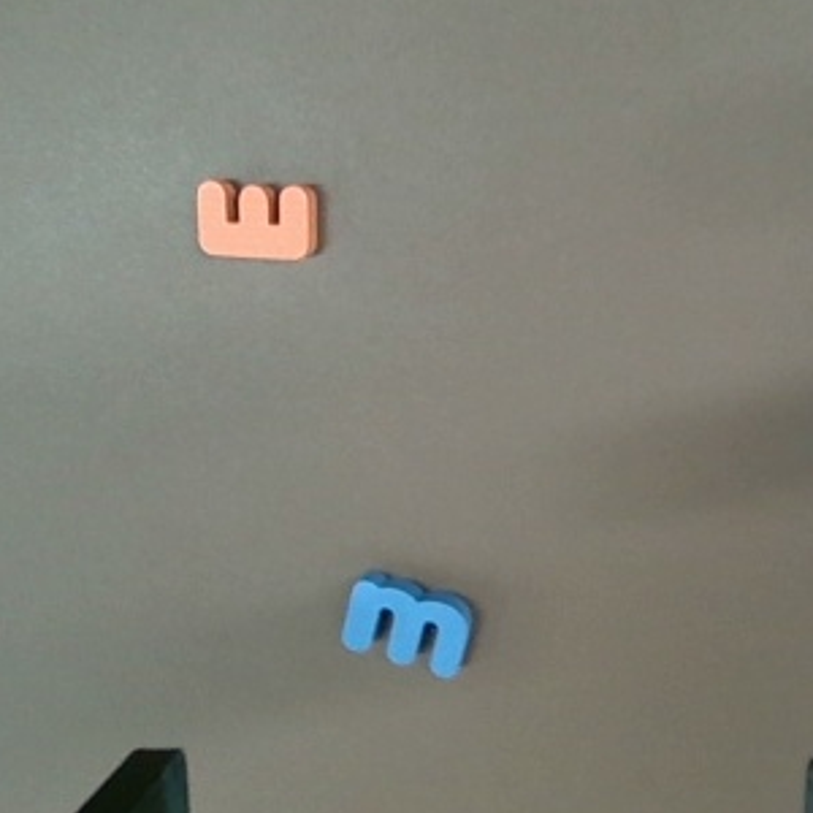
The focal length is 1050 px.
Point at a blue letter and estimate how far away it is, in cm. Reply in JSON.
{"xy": [410, 621], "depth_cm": 31.5}
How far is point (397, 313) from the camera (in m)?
0.299
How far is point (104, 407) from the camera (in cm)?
31.3
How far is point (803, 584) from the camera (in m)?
0.311
